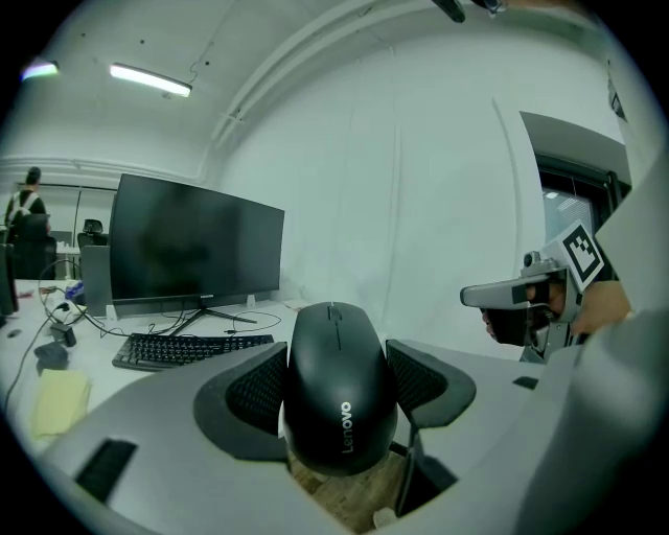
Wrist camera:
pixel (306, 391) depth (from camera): 2.8 in
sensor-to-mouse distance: 2.6 in
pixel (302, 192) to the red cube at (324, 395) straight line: not found
